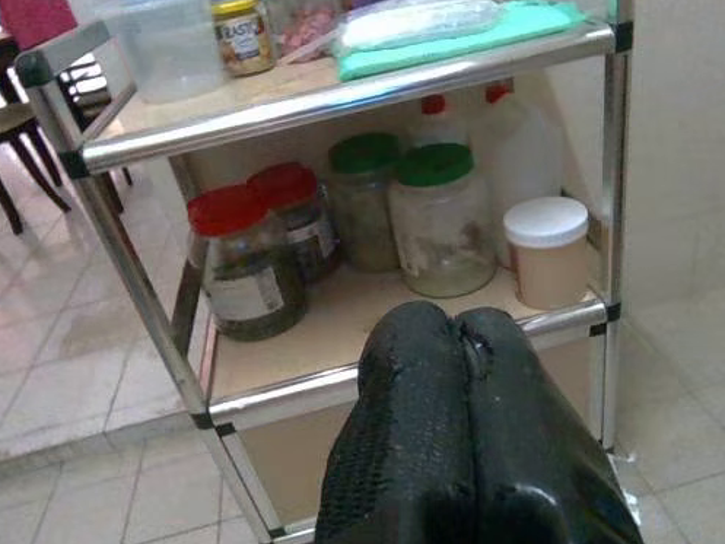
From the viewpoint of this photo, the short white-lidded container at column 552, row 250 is 73 centimetres away.
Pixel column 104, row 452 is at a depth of 118 centimetres.
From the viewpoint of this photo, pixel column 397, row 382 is 7 centimetres away.
